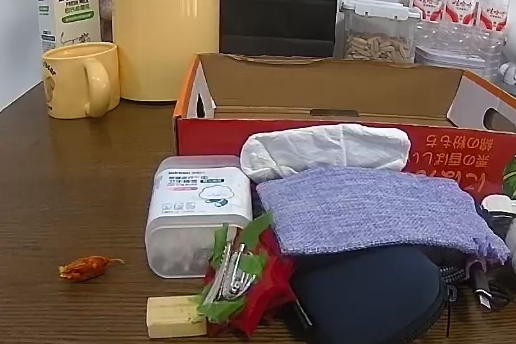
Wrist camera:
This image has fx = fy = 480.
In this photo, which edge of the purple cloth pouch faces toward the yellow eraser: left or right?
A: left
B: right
A
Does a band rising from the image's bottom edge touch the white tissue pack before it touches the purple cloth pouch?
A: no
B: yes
A
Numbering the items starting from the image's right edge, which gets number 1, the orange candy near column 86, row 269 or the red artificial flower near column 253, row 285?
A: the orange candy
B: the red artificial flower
B
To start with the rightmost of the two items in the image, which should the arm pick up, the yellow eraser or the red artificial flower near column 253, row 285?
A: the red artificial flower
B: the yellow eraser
A
